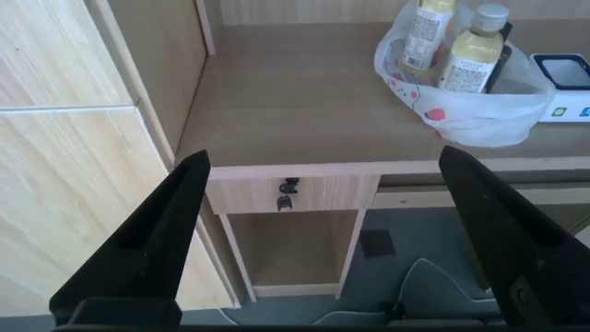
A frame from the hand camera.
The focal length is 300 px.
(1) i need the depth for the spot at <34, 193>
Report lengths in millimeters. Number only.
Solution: 435
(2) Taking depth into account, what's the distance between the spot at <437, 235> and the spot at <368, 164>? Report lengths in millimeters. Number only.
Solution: 780
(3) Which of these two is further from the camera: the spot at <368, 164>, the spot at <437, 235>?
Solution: spot at <437, 235>
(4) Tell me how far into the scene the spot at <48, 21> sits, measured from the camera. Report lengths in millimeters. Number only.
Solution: 269
